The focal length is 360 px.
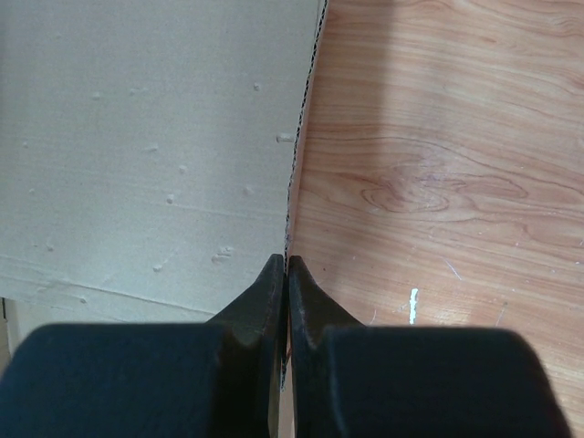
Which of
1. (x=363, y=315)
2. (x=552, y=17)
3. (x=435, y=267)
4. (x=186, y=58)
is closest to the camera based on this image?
(x=552, y=17)

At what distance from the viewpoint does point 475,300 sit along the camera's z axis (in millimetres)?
207

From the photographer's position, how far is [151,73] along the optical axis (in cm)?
19.1

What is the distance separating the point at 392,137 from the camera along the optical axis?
0.184 meters

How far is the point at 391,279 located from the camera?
21.4cm

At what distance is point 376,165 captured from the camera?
0.191 metres

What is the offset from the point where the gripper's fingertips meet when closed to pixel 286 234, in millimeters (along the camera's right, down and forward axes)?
(4, -10, 55)

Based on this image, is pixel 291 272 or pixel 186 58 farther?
pixel 186 58

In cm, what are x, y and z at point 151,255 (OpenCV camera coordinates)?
(-8.7, 2.5, 22.5)

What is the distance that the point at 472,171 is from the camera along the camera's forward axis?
0.594 ft

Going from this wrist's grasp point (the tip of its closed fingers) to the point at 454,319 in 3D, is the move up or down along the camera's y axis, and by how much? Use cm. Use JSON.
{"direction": "down", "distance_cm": 4.3}

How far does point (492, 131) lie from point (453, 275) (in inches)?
3.23

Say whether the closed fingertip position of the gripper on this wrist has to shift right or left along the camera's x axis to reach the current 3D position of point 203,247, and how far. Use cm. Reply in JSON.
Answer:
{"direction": "left", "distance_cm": 4.6}

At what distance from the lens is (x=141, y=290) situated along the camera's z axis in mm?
234

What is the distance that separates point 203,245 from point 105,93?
0.102 m

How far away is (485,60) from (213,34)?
13.2 cm

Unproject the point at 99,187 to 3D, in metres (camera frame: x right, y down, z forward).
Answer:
(-0.117, -0.018, 0.217)

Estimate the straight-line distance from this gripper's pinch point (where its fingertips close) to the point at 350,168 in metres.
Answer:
0.076

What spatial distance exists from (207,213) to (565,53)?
191 mm

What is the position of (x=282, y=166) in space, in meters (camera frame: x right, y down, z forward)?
(-0.004, -0.027, 0.192)

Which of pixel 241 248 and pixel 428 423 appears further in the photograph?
pixel 241 248

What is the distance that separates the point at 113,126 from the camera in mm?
204

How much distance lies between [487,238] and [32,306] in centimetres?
31.2

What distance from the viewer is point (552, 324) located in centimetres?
20.2

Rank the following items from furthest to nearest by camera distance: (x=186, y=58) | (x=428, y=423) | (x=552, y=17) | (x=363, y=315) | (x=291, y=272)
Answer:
(x=363, y=315), (x=186, y=58), (x=552, y=17), (x=291, y=272), (x=428, y=423)

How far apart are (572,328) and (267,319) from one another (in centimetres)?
20.8

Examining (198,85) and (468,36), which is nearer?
(468,36)
